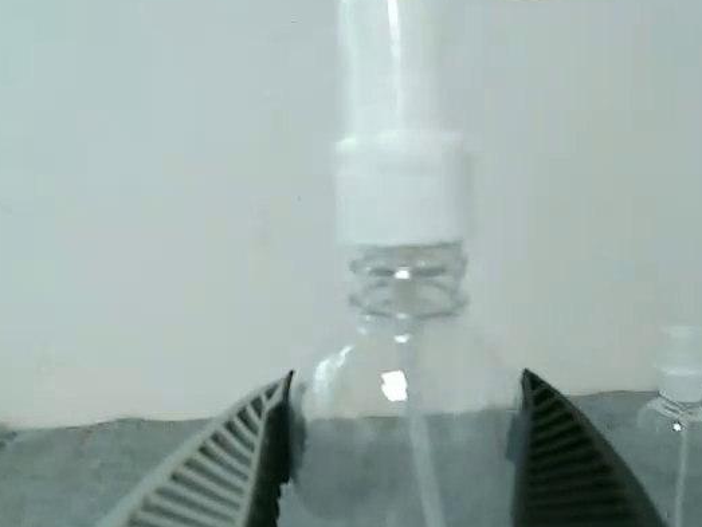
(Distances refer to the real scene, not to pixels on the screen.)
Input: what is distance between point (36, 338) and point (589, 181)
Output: The distance is about 39.9 cm.
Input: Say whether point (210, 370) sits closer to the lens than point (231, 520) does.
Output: No
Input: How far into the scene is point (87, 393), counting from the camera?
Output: 44.6 cm, roughly.
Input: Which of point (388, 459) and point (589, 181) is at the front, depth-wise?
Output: Point (388, 459), it seems.
